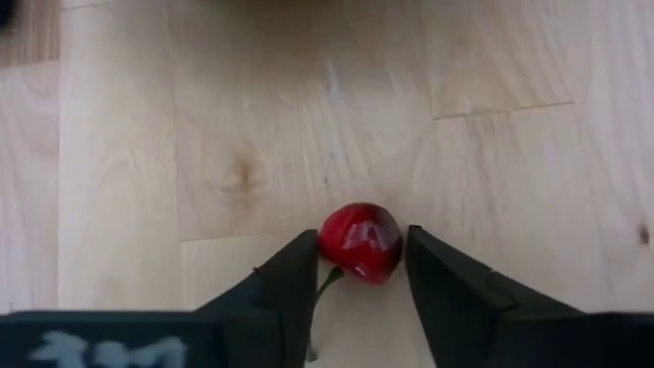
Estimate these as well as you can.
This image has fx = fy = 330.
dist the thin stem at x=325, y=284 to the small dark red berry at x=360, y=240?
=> 2.3 cm
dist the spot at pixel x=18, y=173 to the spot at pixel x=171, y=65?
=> 7.5 cm
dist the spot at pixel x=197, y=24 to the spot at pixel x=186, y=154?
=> 5.2 cm
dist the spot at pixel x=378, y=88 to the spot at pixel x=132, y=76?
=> 9.6 cm
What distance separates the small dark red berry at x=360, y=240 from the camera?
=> 9.6 cm
